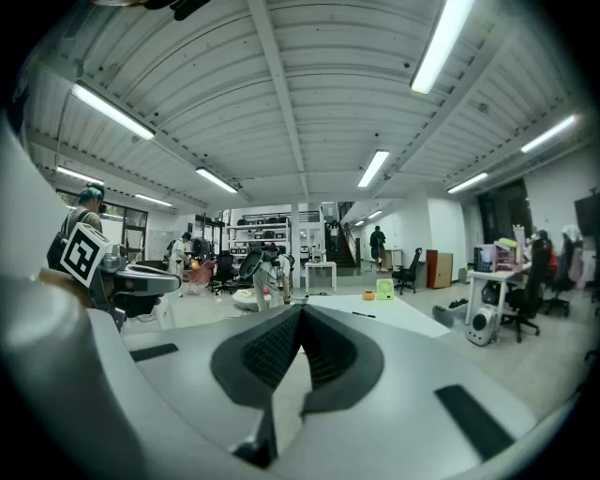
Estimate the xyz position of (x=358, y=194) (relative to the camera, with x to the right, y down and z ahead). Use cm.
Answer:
(167.0, -130.4, 395.7)

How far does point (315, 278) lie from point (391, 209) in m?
3.58

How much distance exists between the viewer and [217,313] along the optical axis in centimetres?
213.0

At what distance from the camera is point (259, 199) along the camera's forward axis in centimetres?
437.2

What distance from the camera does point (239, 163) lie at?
2499 millimetres

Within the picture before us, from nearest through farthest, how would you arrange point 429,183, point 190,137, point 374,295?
point 374,295, point 190,137, point 429,183

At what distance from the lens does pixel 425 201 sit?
9.734 feet

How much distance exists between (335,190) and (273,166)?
1.99 meters

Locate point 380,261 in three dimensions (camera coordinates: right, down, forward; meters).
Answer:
(2.527, 0.732, 4.256)

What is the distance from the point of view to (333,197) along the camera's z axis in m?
4.09

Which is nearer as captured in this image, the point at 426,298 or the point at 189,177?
the point at 426,298

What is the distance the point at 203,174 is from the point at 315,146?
79.59 inches

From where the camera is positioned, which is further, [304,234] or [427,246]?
[304,234]

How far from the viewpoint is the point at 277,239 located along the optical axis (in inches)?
149.55

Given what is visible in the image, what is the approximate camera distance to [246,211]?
15.150 feet

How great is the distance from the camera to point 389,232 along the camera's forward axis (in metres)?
4.49

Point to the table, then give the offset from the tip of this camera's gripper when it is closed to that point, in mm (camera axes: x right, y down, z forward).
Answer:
(405,317), offset (579, 384, 520)

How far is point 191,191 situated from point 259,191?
81.74 inches
